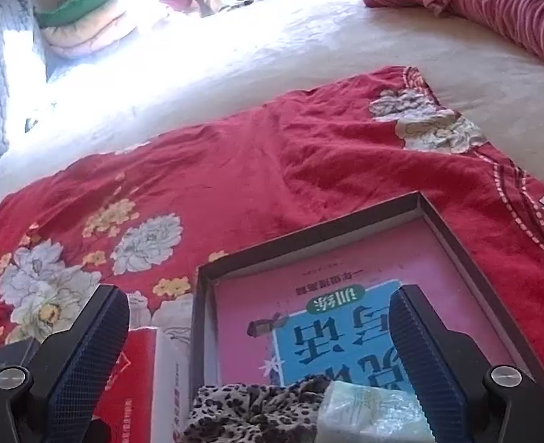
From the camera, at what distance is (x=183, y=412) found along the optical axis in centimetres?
26.8

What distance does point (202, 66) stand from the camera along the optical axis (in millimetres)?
1101

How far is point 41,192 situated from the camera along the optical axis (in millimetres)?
729

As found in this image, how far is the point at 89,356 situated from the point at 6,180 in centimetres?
105.6

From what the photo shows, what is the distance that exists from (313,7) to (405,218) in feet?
3.690

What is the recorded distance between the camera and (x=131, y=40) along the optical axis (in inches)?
69.82

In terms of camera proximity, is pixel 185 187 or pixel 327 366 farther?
pixel 185 187

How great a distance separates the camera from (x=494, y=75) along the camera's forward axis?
57.8 centimetres

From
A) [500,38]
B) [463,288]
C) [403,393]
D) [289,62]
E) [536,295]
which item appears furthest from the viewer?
[289,62]

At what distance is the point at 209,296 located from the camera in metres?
0.392

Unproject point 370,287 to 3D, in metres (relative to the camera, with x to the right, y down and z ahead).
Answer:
(0.083, 0.057, 0.354)

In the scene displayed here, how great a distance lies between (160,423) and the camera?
0.767ft

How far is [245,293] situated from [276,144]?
0.906 ft

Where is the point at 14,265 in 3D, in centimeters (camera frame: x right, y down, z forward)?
(-40.8, 7.9, 59.2)

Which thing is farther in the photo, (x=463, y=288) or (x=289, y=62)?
(x=289, y=62)

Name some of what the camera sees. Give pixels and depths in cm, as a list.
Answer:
- grey tray (451, 236): 33.1 cm
- leopard scrunchie (254, 416): 25.5 cm
- wrapped tissue packet (371, 419): 21.5 cm
- pink-and-blue book (340, 312): 34.5 cm

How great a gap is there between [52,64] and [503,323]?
197.7 cm

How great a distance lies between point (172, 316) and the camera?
15.82 inches
